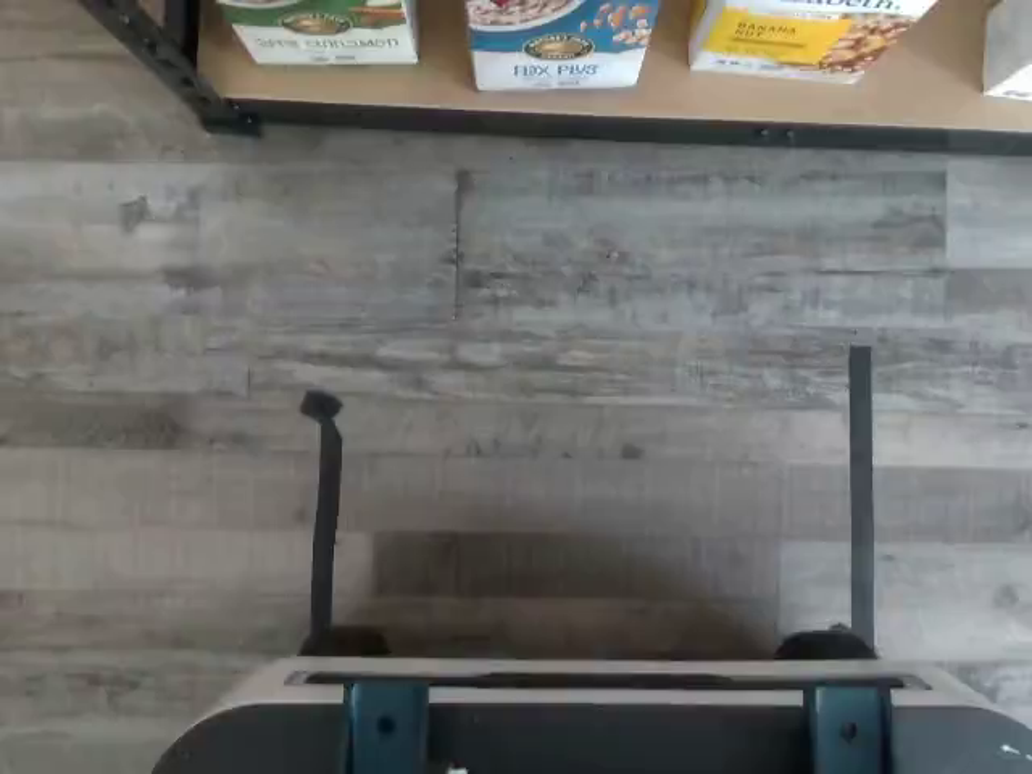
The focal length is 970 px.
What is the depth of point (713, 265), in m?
0.847
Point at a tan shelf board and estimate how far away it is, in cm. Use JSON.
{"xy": [926, 84], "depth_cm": 77.3}
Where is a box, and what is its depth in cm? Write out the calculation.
Pixel: (528, 44)
Opposite edges: (471, 45), (647, 45)
Span in the image = 647 - 471 = 176 px
True span ≈ 12.3 cm
Distance = focal length × true span / span in the image = 970 × 12.3 / 176 = 67.8 cm
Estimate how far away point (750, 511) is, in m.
0.846
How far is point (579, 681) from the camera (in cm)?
55.9
